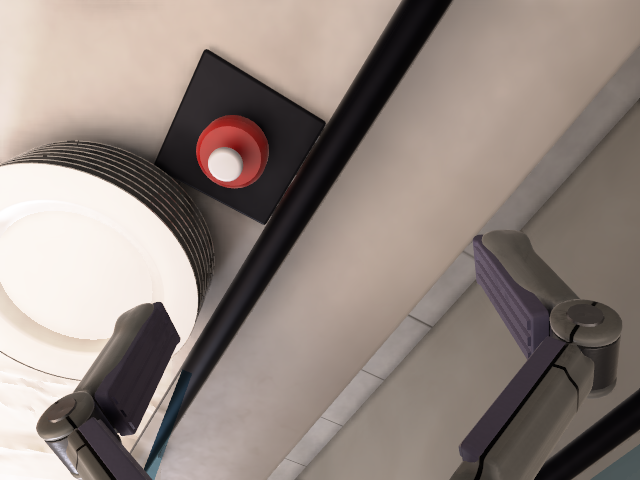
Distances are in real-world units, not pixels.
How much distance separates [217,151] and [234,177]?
0.092 feet

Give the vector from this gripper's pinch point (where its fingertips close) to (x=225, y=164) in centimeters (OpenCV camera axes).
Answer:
(-8.6, -8.4, 26.6)

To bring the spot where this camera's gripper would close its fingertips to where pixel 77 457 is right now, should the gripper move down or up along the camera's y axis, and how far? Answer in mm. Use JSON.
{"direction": "down", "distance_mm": 29}

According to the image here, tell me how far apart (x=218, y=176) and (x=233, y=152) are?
0.027m

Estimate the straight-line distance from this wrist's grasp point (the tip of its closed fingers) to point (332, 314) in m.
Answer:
0.450

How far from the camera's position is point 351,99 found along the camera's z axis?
0.365 meters

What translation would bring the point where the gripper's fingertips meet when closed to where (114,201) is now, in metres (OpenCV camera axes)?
(-0.188, -0.050, 0.266)

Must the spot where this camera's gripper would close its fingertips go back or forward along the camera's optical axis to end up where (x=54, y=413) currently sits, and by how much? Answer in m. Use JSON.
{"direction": "back", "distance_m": 0.034}

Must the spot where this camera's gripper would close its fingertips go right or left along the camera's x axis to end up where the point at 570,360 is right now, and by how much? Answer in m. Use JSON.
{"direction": "right", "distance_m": 0.045}

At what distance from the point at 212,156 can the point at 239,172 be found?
2.8 centimetres

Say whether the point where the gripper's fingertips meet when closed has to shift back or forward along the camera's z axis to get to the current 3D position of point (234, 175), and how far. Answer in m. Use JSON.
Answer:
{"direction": "forward", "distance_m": 0.271}

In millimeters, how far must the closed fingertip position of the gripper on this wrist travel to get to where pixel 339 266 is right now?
409

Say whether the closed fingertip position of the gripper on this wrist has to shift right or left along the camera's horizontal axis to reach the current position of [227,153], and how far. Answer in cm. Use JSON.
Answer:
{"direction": "left", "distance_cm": 8.3}

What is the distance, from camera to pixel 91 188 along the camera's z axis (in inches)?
15.32

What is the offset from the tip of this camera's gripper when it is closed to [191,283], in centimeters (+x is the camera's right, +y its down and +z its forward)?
(-12.9, 3.0, 30.7)

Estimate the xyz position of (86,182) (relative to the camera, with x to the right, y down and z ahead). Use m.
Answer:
(-0.210, -0.052, 0.386)

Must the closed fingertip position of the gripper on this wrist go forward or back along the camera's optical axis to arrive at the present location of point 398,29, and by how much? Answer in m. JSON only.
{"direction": "forward", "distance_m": 0.211}

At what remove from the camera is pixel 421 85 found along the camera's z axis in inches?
17.28

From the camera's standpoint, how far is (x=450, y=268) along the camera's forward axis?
1.530 metres

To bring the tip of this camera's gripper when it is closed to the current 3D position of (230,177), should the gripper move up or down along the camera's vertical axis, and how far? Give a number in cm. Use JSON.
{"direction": "up", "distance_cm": 7.3}
